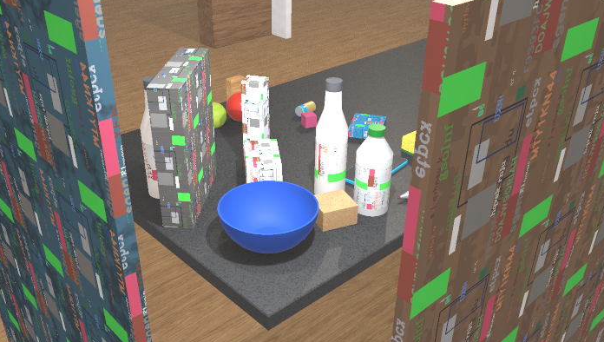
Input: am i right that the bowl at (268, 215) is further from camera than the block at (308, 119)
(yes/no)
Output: no
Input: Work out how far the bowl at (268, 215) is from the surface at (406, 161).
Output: 36.3 cm
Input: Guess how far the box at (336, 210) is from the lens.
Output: 104.8 cm
